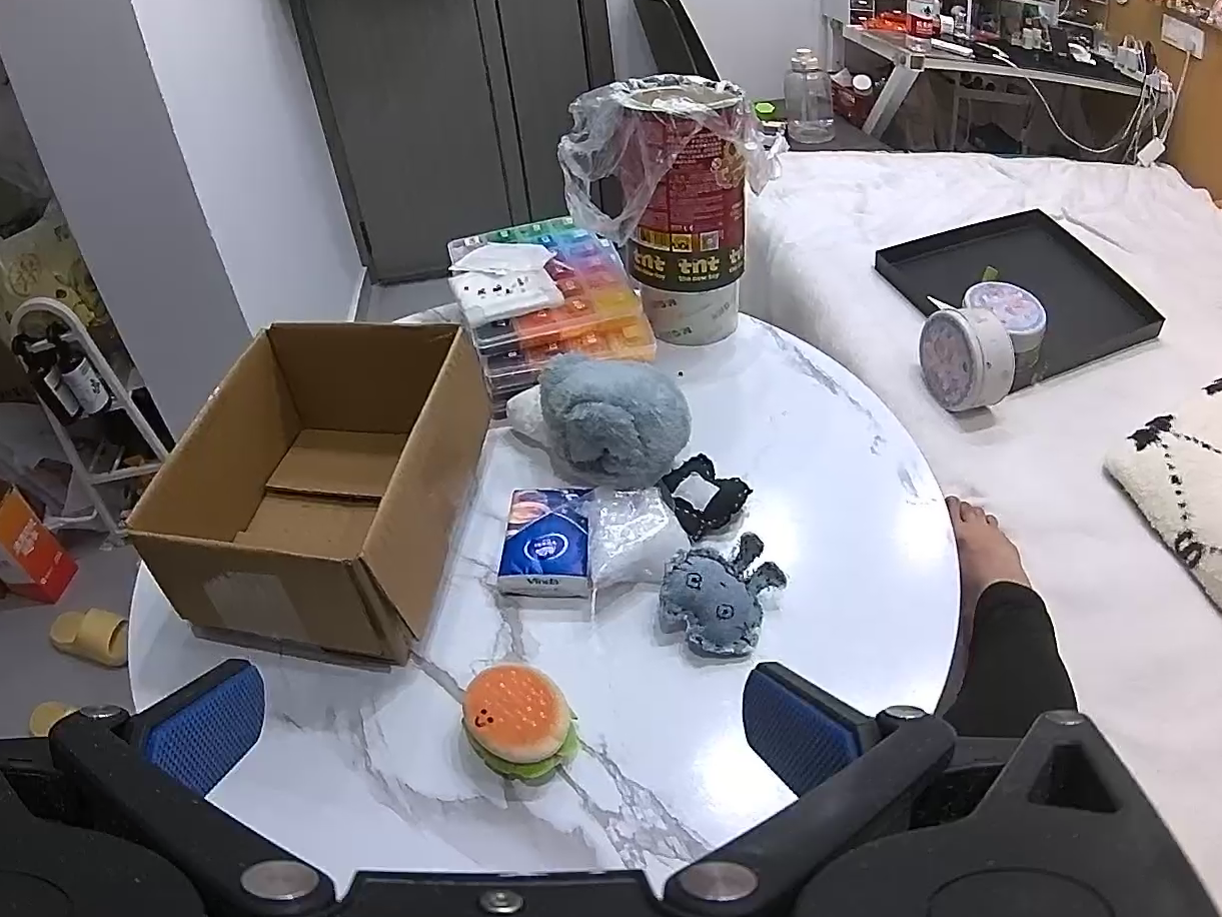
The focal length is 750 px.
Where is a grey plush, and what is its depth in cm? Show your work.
Pixel: (617, 418)
Endpoints: (542, 413), (689, 433)
Apparent span = sqrt((689 - 542)^2 + (433 - 413)^2) = 148 px
Real span ≈ 9.3 cm
Distance = focal length * real span / apparent span = 750 * 9.3 / 148 = 47.1 cm
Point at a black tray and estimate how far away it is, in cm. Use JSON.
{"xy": [1094, 310], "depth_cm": 89.7}
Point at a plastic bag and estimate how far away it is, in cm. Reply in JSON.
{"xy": [611, 138], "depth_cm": 49.4}
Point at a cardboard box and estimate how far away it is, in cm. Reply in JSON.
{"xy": [305, 509], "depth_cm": 51.1}
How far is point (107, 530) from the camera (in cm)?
153.7
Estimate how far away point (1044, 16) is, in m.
1.333
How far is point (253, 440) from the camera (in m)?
0.509
